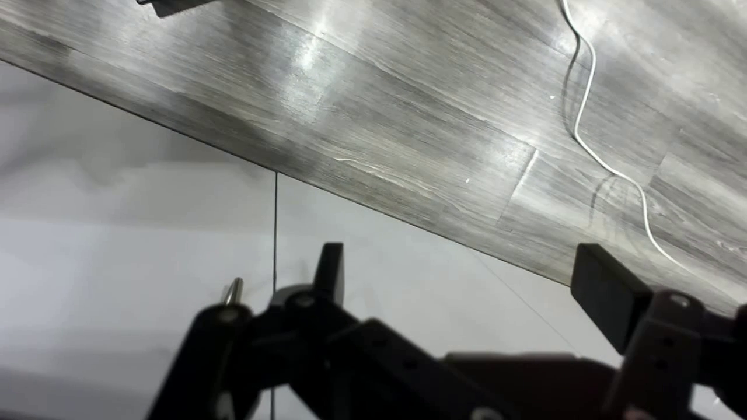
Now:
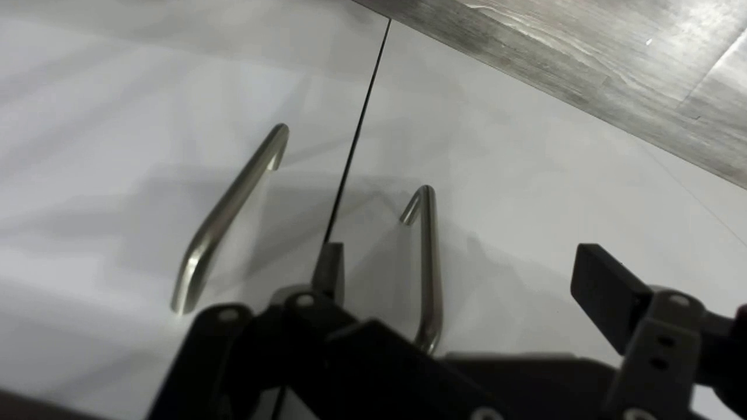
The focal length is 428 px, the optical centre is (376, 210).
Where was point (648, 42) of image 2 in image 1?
[467, 181]
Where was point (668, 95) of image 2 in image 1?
[488, 216]
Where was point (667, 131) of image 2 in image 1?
[493, 242]
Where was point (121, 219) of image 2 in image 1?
[150, 351]
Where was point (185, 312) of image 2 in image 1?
hidden
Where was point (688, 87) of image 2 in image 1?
[499, 210]
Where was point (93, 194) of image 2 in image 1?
[128, 338]
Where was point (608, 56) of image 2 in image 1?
[443, 191]
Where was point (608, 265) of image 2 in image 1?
on the gripper
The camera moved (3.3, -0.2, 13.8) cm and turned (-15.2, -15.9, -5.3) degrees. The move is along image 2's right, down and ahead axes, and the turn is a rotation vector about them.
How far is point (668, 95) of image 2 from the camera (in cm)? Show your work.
Same point in image 1: (488, 216)
Lens distortion: small
Corrected for the turn = (488, 216) rotated by (15.2, 15.9, 5.3) degrees = (640, 111)
Disparity in x = 640 - 668 = -28 px
Pixels from centre = 640 - 376 = 264 px
Depth = (focal length * move right - pixels from centre * move ahead) / disparity = (428 * 3.3 - 264 * 13.8) / (-28) = (1412.4 - 3643.2) / (-28) = -2230.8 / (-28) = 79.7 cm
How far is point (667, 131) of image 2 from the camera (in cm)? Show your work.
Same point in image 1: (493, 242)
Lens distortion: small
Corrected for the turn = (493, 242) rotated by (15.2, 15.9, 5.3) degrees = (640, 142)
Disparity in x = 640 - 667 = -27 px
Pixels from centre = 640 - 376 = 264 px
Depth = (focal length * move right - pixels from centre * move ahead) / disparity = (428 * 3.3 - 264 * 13.8) / (-27) = (1412.4 - 3643.2) / (-27) = -2230.8 / (-27) = 82.6 cm
